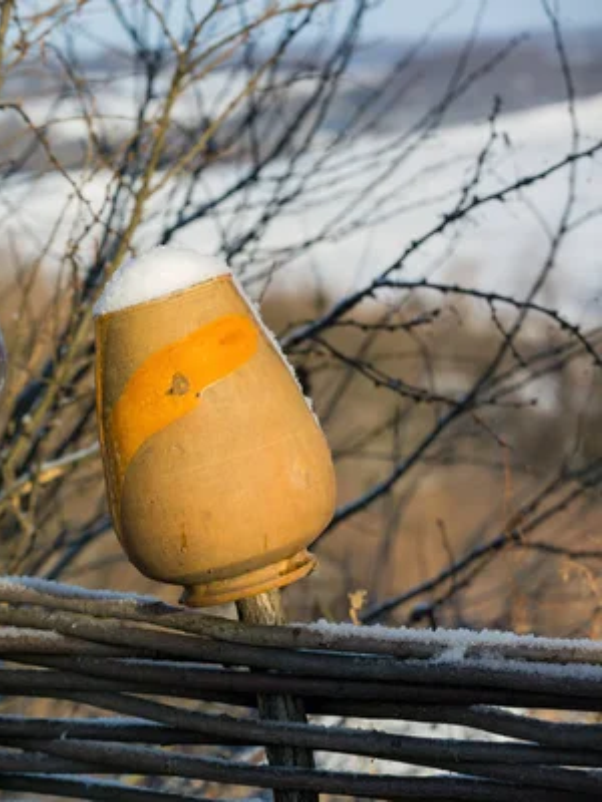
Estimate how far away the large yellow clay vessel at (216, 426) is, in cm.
325.3
